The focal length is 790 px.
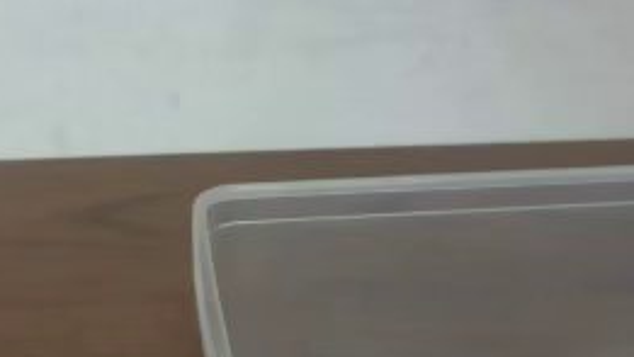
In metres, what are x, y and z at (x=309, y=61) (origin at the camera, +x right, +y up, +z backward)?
(-0.008, 0.085, -0.610)

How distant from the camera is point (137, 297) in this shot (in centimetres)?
43.7

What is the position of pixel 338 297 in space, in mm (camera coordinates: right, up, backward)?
(9, -54, -362)

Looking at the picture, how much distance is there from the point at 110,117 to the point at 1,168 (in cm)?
9.3

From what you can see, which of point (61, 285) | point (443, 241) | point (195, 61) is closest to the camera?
point (443, 241)

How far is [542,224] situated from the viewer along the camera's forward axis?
36.6 cm

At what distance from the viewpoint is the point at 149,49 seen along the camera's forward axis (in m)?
0.578

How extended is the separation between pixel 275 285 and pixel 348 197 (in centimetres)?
5.2

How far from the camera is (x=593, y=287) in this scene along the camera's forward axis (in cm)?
39.1

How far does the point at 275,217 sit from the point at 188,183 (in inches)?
10.02

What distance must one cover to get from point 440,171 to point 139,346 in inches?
11.70

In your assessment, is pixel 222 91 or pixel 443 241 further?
pixel 222 91

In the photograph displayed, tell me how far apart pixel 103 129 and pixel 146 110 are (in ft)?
0.122

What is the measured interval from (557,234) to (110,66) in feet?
1.142

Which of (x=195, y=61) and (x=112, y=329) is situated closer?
(x=112, y=329)

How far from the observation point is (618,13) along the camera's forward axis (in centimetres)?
64.8

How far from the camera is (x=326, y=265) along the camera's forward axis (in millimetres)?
350

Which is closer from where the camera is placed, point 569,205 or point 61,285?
point 569,205

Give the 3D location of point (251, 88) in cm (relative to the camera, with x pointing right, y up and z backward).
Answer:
(-5.2, 6.7, -60.8)

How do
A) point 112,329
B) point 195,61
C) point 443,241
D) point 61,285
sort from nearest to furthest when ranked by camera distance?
point 443,241, point 112,329, point 61,285, point 195,61

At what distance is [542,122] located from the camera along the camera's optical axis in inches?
26.52

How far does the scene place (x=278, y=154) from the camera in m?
0.629

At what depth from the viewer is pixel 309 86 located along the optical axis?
61.8cm
